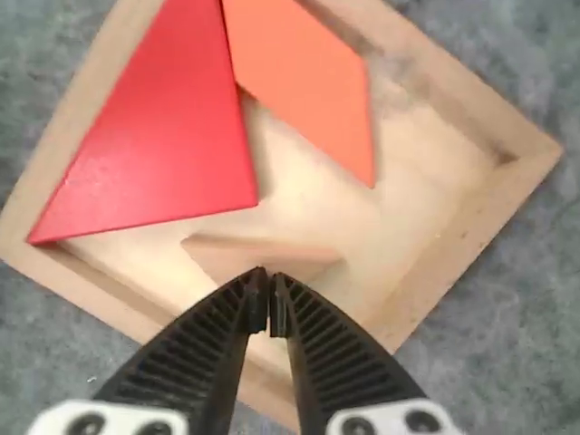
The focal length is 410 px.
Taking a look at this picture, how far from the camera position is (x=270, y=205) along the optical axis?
0.425 ft

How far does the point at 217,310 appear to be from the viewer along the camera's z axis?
0.339ft

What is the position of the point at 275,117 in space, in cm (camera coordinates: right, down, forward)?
(-0.3, -2.8, 12.3)

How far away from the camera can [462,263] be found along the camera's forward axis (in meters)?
0.126

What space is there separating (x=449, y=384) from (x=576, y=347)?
0.046 meters

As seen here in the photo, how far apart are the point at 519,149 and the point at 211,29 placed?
0.301 feet

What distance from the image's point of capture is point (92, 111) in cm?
11.6

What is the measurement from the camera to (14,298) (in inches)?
5.38

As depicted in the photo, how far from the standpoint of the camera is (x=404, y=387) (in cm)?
8.2

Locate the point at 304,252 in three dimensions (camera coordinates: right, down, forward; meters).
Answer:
(0.006, 0.013, 0.130)

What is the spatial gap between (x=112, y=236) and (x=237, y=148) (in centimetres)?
5.1

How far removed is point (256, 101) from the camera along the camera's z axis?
122 mm

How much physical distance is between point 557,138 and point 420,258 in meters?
0.055

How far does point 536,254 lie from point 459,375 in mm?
50

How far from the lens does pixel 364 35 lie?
0.113 m

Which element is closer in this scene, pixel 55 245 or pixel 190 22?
pixel 190 22

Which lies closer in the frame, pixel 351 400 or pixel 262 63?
pixel 351 400

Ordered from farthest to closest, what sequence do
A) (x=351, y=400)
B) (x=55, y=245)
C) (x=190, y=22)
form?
1. (x=55, y=245)
2. (x=190, y=22)
3. (x=351, y=400)

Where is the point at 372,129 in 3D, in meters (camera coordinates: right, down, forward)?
(0.026, -0.025, 0.123)

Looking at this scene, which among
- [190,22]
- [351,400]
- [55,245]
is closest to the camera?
[351,400]

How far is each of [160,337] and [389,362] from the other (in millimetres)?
51

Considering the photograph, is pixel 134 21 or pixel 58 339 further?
pixel 58 339

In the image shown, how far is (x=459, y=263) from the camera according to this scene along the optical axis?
4.94 inches
